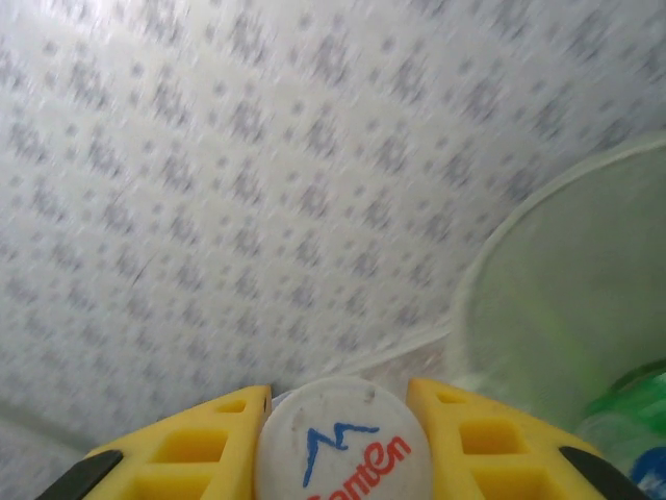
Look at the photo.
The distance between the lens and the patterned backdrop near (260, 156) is 19 inches.
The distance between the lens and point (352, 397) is 3 inches.
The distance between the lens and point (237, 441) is 3 inches.
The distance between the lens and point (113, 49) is 16 inches.
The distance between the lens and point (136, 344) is 28 inches.
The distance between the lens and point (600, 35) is 16 inches.
